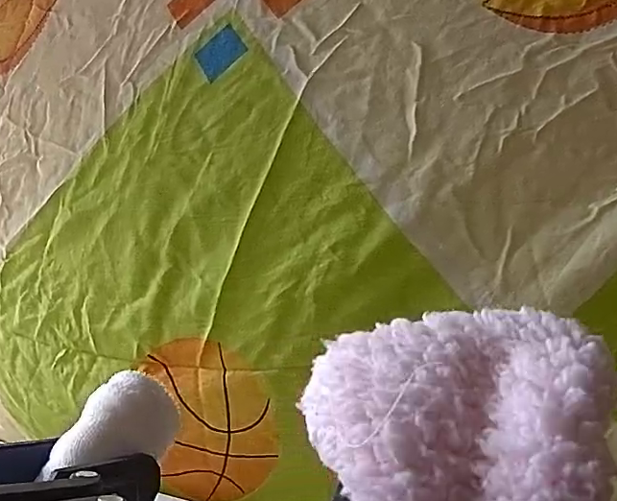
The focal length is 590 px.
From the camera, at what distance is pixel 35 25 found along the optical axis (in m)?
0.552

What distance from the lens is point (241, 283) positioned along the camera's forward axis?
0.443 meters

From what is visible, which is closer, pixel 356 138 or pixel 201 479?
pixel 356 138

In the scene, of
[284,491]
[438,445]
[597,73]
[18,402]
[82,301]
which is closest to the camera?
[438,445]

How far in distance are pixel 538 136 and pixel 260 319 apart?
9.41 inches

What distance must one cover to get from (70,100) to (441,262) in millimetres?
377

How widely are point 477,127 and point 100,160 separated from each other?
0.319 meters

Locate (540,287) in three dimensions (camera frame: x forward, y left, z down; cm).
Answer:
(37.5, -15.6, 2.4)

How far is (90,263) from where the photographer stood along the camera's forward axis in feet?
1.626

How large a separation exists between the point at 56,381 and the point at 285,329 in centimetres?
24.8

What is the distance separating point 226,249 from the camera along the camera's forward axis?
1.473ft

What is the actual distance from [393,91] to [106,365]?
325 millimetres

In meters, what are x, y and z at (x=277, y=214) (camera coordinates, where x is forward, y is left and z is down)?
(0.437, 0.023, -0.027)

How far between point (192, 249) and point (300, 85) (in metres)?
0.149

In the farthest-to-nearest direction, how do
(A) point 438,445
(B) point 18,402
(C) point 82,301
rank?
(B) point 18,402 > (C) point 82,301 > (A) point 438,445

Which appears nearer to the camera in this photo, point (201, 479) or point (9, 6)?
point (201, 479)

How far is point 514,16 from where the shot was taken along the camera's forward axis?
0.390 m

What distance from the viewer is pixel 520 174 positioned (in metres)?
0.385

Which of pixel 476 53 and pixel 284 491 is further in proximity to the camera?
pixel 284 491

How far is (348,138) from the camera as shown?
423 millimetres

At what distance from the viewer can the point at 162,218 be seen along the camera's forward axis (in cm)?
47.1

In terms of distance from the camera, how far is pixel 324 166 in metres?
0.427

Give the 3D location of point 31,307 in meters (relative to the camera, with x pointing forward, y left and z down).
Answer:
(0.523, 0.271, 0.045)
